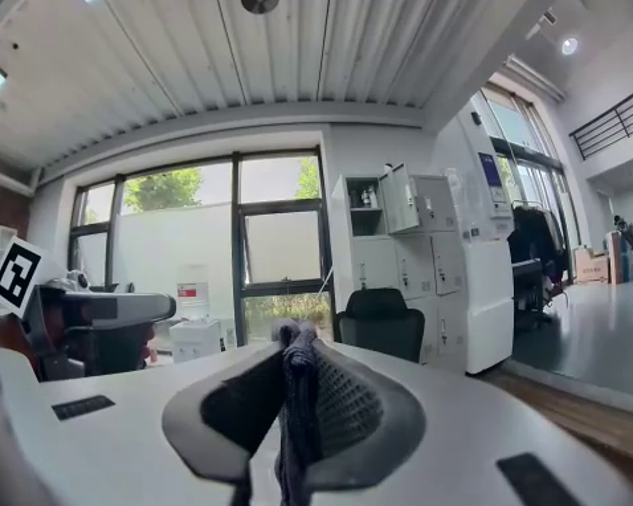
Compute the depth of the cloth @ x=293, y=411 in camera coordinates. Its depth is about 9.5 cm.
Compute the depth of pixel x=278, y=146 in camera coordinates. Its depth is about 209.5 cm.
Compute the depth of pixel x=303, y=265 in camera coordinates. Its depth is about 216.0 cm.
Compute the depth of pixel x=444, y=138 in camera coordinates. Its depth is about 214.6 cm.
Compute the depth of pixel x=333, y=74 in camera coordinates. Its depth is about 153.8 cm.
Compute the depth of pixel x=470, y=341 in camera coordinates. Its depth is about 133.5 cm.
